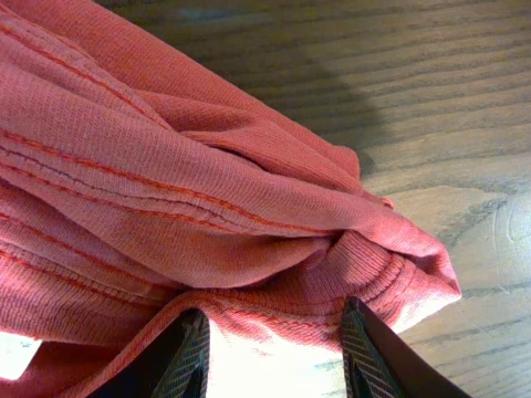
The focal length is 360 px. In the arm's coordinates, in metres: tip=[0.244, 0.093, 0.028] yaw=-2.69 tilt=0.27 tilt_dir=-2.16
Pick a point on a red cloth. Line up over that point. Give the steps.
Red cloth: at (135, 199)
Going straight down, the gripper lands at: (268, 316)
Gap right in the image ~ -0.032 m
Gap up in the image ~ 0.035 m
Image right, in the arm's axes = (cos(yaw), sin(yaw)) = (cos(-2.69), sin(-2.69)) = (-0.900, -0.436)
Image up, in the arm's axes = (-sin(yaw), cos(yaw)) = (0.436, -0.900)
Move = gap right * image right + gap up * image up = -0.032 * (-0.900, -0.436) + 0.035 * (0.436, -0.900) = (0.044, -0.018) m
Target = tip + move = (0.244, 0.093) + (0.044, -0.018) = (0.288, 0.075) m
Distance to move = sqrt(0.044**2 + (-0.018)**2) = 0.048 m
Lined up already (within 0.02 m)? 0.048 >= 0.02, so no
